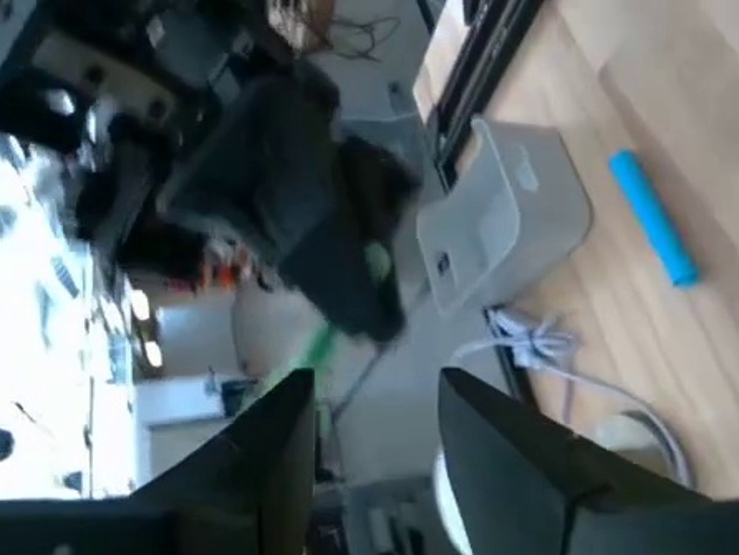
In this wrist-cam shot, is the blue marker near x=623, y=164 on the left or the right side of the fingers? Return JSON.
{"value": "right"}
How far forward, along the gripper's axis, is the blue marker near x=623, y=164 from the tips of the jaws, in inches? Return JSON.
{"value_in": 13.2}
